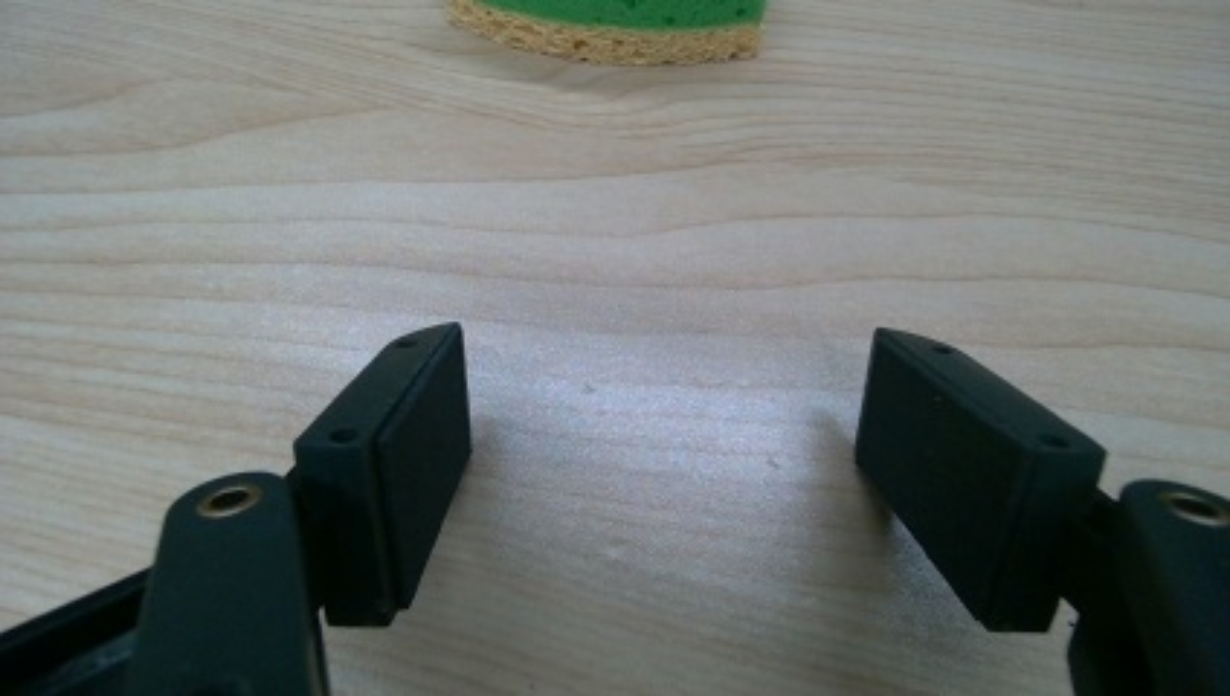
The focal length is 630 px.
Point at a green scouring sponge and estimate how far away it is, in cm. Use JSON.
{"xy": [622, 33], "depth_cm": 14.6}
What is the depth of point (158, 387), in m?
0.110
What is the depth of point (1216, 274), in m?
0.126
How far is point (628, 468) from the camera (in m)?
0.105
